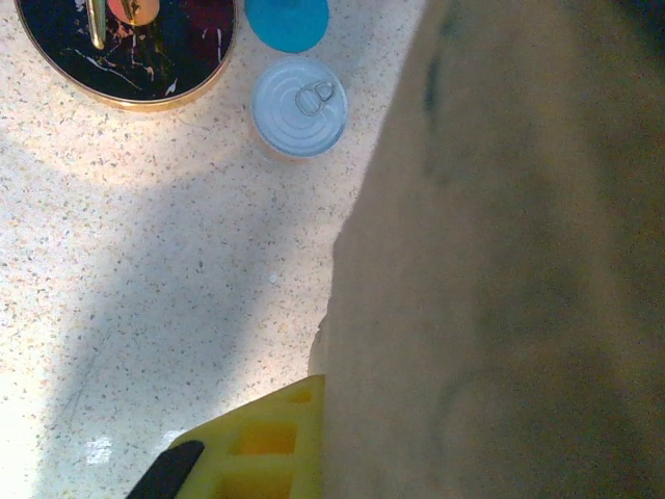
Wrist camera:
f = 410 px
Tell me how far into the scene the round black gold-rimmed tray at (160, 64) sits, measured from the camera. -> 31.1 centimetres
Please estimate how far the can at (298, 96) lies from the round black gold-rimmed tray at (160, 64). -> 11.2 centimetres
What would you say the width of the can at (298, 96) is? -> 7.3 centimetres
